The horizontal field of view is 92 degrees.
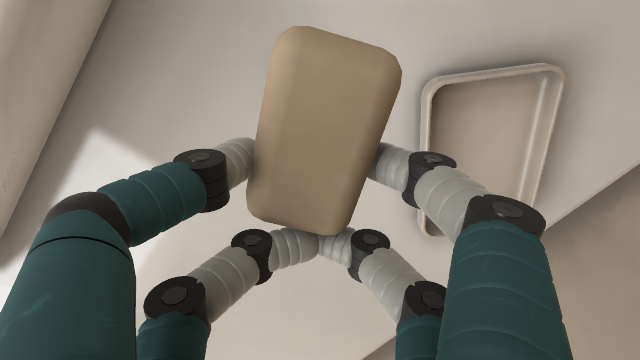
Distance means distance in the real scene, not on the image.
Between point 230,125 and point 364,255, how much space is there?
15.0 cm

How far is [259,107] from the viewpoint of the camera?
21.9 centimetres

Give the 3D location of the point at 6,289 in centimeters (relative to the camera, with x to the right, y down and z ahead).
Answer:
(-29.5, 10.3, 29.1)

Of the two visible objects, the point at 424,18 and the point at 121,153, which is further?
the point at 121,153

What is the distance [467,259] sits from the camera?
6.6 centimetres

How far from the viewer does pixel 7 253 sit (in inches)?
10.67

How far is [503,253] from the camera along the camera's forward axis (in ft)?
0.21

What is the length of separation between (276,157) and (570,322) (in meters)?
0.33

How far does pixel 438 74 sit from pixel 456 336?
0.20 m

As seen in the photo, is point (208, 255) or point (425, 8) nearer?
point (425, 8)

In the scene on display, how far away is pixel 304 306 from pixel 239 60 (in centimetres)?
24.1

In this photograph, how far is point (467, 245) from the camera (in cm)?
7.0

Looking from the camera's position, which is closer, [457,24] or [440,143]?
[457,24]

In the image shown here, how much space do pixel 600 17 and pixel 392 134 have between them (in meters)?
0.15

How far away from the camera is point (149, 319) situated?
8.9 cm

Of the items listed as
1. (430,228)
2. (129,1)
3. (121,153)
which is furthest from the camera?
(430,228)

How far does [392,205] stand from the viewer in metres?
0.26

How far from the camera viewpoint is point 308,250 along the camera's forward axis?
127 mm

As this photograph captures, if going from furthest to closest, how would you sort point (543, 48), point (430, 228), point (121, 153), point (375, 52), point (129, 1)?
point (430, 228)
point (121, 153)
point (543, 48)
point (129, 1)
point (375, 52)

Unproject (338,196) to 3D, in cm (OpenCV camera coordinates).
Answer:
(0.7, 0.6, 11.4)

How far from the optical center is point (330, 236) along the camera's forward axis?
0.425 ft

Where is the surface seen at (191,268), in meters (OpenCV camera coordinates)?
(-0.119, 0.082, 0.288)

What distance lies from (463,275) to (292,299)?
0.28 m
